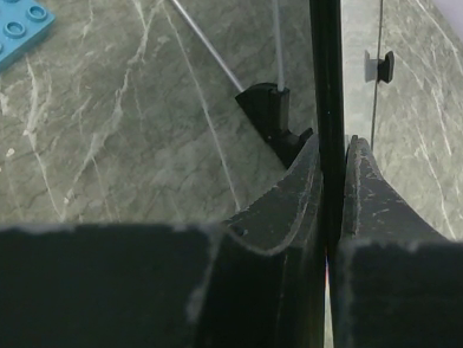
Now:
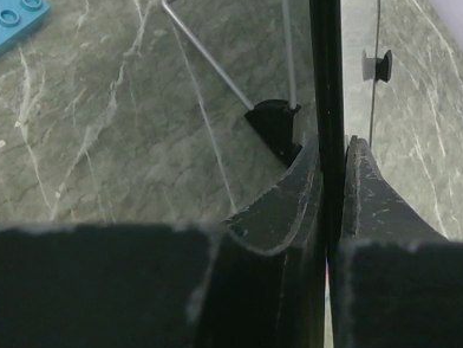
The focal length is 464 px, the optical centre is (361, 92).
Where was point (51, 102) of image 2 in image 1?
[58, 110]
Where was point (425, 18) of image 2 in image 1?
[429, 17]
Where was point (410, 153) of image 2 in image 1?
[415, 152]
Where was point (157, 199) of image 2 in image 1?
[163, 203]
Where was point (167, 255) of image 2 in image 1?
on the gripper
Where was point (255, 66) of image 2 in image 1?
[258, 70]
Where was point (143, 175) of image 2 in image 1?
[149, 180]
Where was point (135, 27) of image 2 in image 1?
[138, 35]
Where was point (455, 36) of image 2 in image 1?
[459, 34]
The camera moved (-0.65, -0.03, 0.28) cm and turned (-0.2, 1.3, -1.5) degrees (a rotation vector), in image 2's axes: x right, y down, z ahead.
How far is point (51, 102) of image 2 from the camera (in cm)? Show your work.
In image 1: (58, 110)
Lens distortion: small
With the camera's turn undone = (58, 110) rotated by (0.2, -1.3, 1.5) degrees = (42, 100)
Parallax in x = 42 - 51 = -9 px, too small to triangulate
Depth by eye ~ 25.7 cm
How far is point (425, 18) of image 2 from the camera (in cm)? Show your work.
In image 1: (429, 17)
Lens distortion: small
With the camera's turn undone = (429, 17) rotated by (0.2, -1.3, 1.5) degrees = (420, 17)
Parallax in x = 420 - 425 = -5 px, too small to triangulate
Depth by eye ~ 62.1 cm
